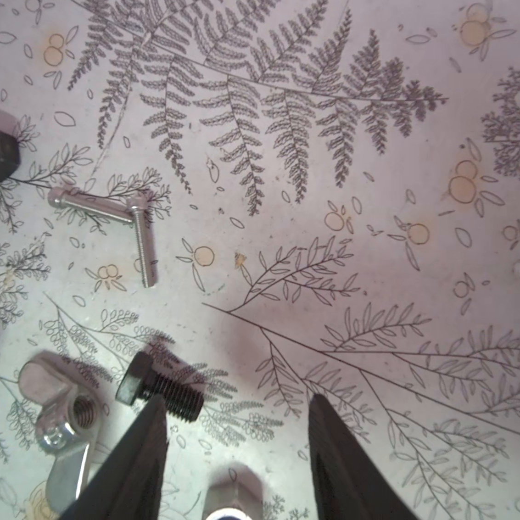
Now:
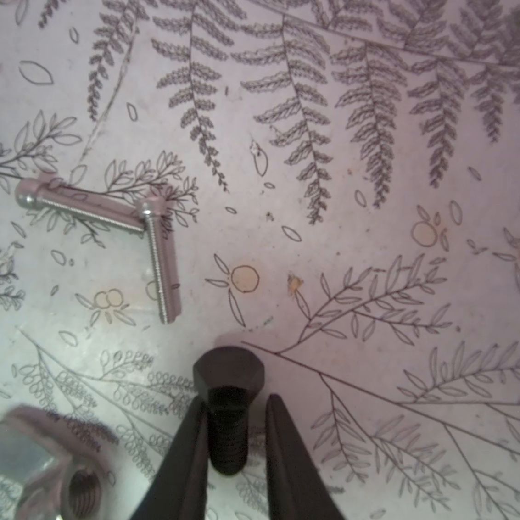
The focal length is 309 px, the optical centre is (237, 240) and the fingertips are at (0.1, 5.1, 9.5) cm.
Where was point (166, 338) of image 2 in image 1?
[148, 300]
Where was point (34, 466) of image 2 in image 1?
[51, 391]
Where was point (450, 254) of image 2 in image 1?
[354, 236]
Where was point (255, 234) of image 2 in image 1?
[211, 224]
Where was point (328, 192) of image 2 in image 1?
[262, 192]
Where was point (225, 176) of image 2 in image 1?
[189, 183]
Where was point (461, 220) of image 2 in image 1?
[361, 210]
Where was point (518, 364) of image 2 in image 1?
[415, 321]
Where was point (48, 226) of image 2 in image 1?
[68, 221]
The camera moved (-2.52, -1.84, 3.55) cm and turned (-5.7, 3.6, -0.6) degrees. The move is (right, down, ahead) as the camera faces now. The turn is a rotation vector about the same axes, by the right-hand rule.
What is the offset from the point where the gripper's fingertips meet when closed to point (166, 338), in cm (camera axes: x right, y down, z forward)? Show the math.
Match in image 1: (148, 300)
Lens distortion: small
With the camera's turn undone = (148, 300) rotated by (5.7, -3.6, 0.6) degrees = (128, 268)
Shift in y = 268 - 338 = -70 px
Pixels from centre = 268 - 240 = 28 px
Depth = (focal length × move down - pixels from centre × move ahead) / shift = (309 × (-1.84) - 28 × 3.55) / (-70) = (-568.56 - 99.4) / (-70) = -667.96 / (-70) = 9.5 cm
Right of the camera ≈ -2.2 cm
Down from the camera ≈ 2.8 cm
Offset = (right, down, depth) - fingertips = (-2.2, 2.8, 9.5) - (0.1, 5.1, 9.5) = (-2.3, -2.3, 0.0) cm
Between the fingers? no
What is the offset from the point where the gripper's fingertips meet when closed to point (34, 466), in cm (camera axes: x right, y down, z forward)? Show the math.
Match in image 1: (51, 391)
Lens distortion: small
With the camera's turn undone = (51, 391) rotated by (5.7, -3.6, 0.6) degrees = (31, 358)
Shift in y = 358 - 466 = -108 px
Pixels from centre = 358 - 240 = 118 px
Depth = (focal length × move down - pixels from centre × move ahead) / shift = (309 × (-1.84) - 118 × 3.55) / (-108) = (-568.56 - 418.9) / (-108) = -987.46 / (-108) = 9.1 cm
Right of the camera ≈ -6.0 cm
Down from the camera ≈ 6.3 cm
Offset = (right, down, depth) - fingertips = (-6.0, 6.3, 9.1) - (0.1, 5.1, 9.5) = (-6.1, 1.2, -0.4) cm
Between the fingers? no
